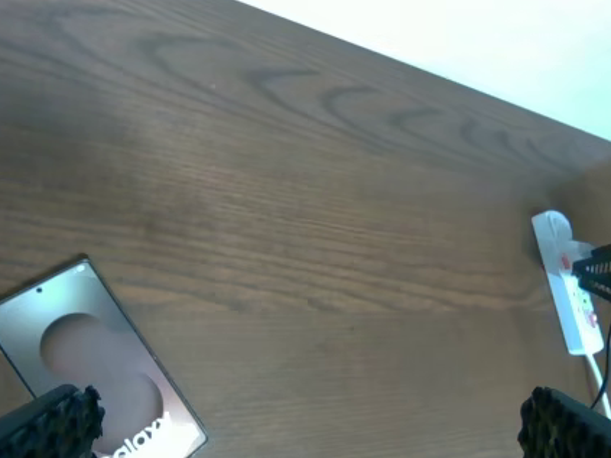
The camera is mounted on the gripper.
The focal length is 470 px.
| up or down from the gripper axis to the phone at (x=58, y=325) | down |
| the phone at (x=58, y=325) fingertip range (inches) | 11.2 |
